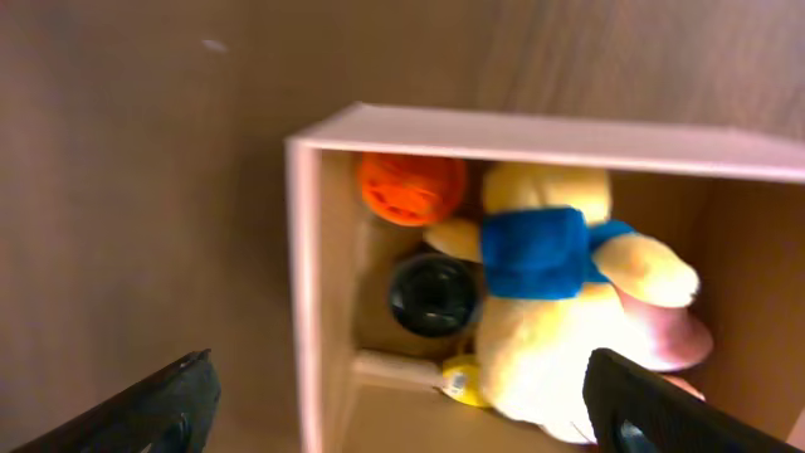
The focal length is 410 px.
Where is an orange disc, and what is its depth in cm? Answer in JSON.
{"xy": [411, 184], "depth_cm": 18.6}
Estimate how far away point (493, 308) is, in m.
0.179
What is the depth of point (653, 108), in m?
0.200
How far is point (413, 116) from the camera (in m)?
0.193
